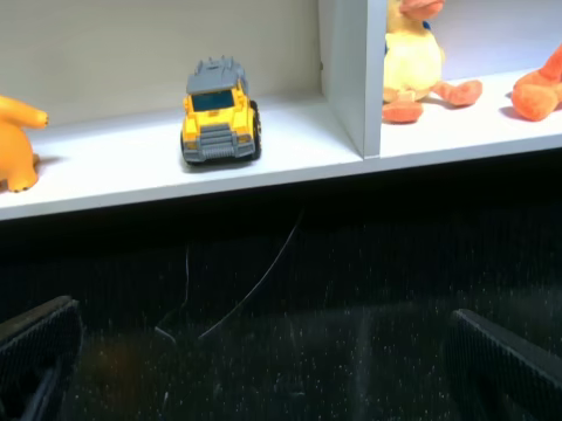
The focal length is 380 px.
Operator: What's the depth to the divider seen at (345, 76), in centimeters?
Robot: 31.8 cm
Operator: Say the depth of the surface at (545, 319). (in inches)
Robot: 10.9 in
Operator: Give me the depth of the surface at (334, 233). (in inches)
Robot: 14.8 in
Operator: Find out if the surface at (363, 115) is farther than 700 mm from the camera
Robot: no
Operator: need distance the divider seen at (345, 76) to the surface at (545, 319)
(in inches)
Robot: 9.0 in
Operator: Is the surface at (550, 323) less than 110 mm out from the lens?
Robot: no
